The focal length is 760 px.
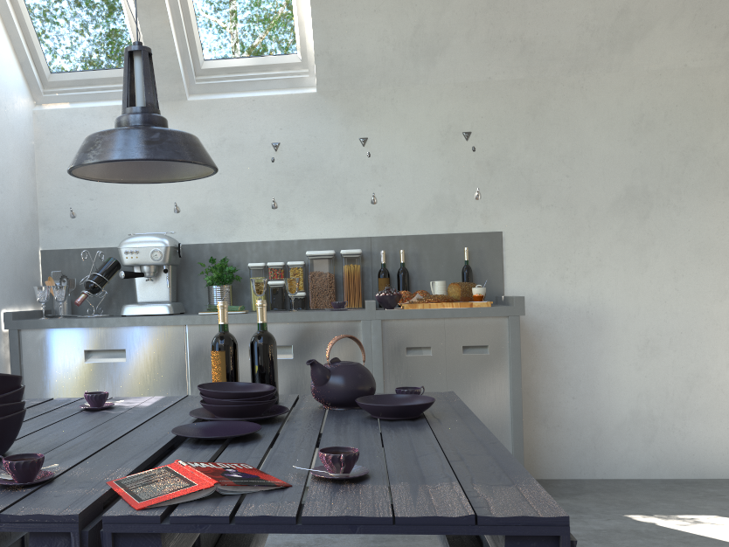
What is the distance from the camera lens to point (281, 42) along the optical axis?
463 centimetres

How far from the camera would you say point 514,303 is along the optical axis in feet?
13.5

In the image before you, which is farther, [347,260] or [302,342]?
[347,260]

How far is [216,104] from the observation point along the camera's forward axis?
4683mm

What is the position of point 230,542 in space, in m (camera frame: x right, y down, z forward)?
(-0.40, 0.78, 2.16)

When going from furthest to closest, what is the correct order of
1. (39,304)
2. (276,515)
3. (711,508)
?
1. (39,304)
2. (711,508)
3. (276,515)

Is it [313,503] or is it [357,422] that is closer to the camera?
[313,503]

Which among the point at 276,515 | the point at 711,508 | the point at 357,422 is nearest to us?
the point at 276,515

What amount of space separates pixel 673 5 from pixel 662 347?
6.14ft

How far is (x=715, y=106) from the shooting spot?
4.71 meters

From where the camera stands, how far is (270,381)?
2.47 m

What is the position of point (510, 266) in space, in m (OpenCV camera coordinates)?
(0.85, -0.03, 4.68)

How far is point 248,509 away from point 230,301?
3.23 metres

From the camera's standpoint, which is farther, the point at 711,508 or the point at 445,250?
the point at 445,250

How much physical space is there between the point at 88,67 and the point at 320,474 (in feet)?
12.9

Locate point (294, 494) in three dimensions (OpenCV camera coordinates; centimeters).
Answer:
(-13, 40, 138)

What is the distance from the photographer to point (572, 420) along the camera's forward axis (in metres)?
4.66

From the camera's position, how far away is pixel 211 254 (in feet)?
15.3

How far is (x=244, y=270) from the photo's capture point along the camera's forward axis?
465 centimetres

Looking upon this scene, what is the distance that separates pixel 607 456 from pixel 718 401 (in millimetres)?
695

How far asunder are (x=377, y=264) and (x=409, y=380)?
2.77 ft

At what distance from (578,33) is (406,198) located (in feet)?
4.23

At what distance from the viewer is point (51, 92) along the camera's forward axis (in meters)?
4.71
